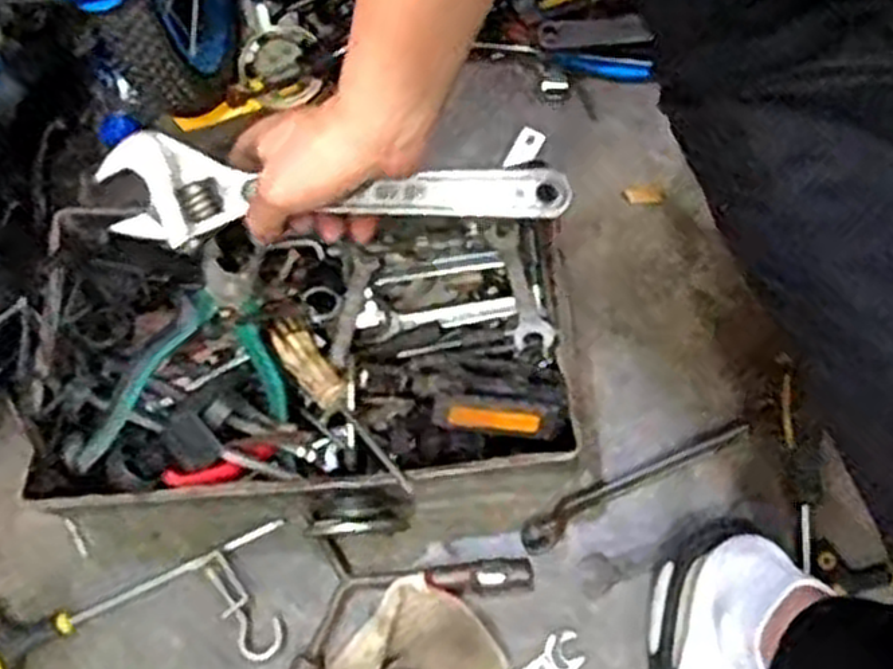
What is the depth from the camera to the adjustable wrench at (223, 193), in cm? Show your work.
Opposite edges: (97, 174), (560, 217)
Real size across the view ≈ 29.1 cm
Size in pixels = sqrt((560 - 97)^2 + (217 - 174)^2) = 465 px
Focal length ≈ 990 px
Depth = focal length * real size / size in pixels = 990 * 29.1 / 465 = 62.0 cm
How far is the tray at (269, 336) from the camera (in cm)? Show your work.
Opposite edges: (26, 370), (561, 343)
Real size across the view ≈ 38.4 cm
Size in pixels = sqrt((561 - 26)^2 + (370 - 343)^2) = 536 px
Depth = focal length * real size / size in pixels = 990 * 38.4 / 536 = 70.9 cm
